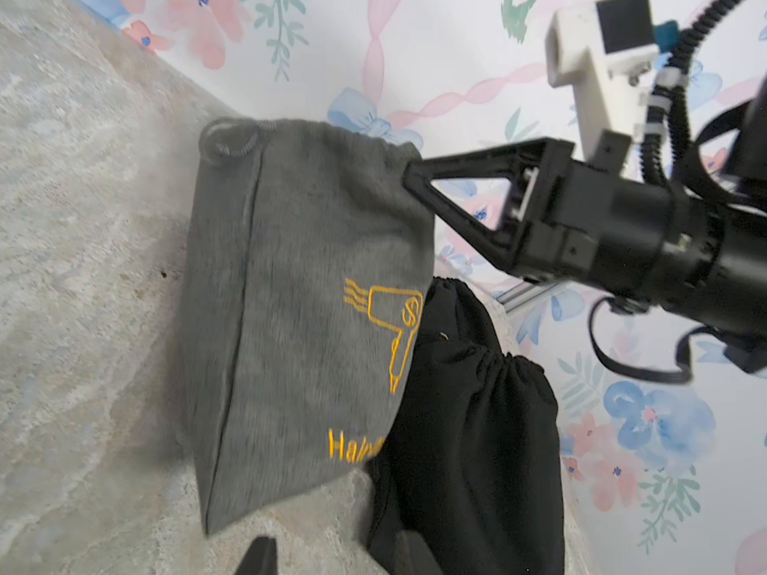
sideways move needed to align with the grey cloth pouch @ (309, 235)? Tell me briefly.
Should be 0.017 meters left.

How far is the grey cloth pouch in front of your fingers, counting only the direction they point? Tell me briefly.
0.196 meters from the fingertips.

